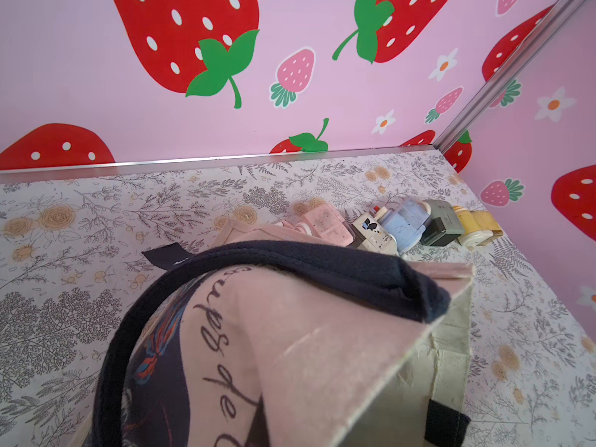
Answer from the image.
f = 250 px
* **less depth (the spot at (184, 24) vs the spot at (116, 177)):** spot at (184, 24)
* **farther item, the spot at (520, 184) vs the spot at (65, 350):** spot at (520, 184)
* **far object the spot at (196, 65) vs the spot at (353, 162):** spot at (353, 162)
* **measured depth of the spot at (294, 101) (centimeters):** 45.4
